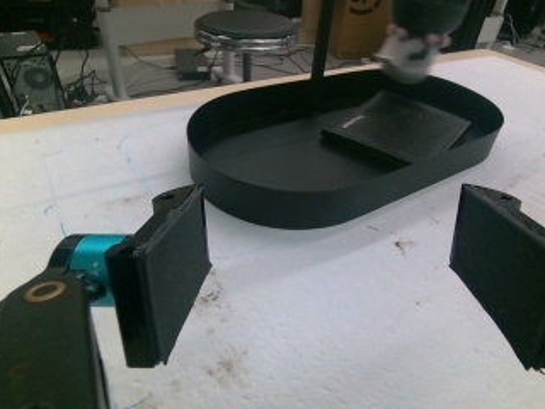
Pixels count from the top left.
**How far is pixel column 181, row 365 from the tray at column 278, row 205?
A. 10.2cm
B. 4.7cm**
A

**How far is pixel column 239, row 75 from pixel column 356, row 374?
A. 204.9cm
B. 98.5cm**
A

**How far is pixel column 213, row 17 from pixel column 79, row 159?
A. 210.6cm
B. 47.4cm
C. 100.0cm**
C

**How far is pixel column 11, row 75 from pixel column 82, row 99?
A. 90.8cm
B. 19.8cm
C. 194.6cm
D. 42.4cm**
D

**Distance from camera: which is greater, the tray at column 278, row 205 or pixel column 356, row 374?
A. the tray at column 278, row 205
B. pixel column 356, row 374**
A

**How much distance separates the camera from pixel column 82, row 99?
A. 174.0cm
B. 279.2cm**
A

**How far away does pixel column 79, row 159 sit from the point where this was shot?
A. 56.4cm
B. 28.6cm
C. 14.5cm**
B

